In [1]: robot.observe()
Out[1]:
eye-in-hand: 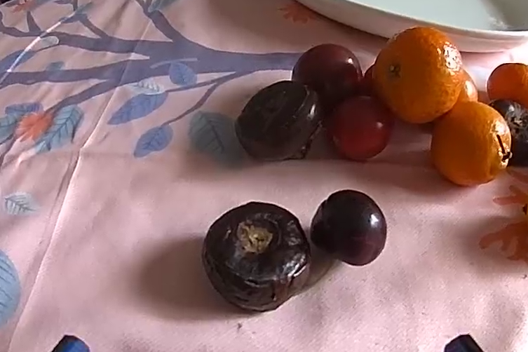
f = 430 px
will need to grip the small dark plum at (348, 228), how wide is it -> Approx. 0.028 m
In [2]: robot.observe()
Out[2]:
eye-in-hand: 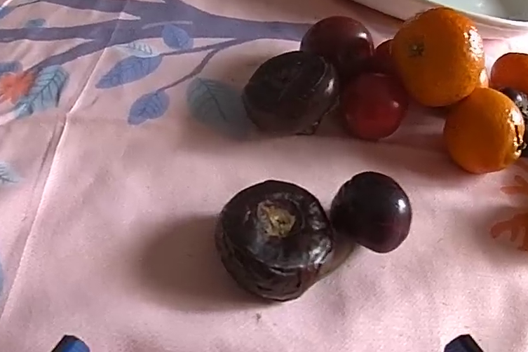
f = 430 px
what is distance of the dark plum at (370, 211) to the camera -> Approx. 0.142 m
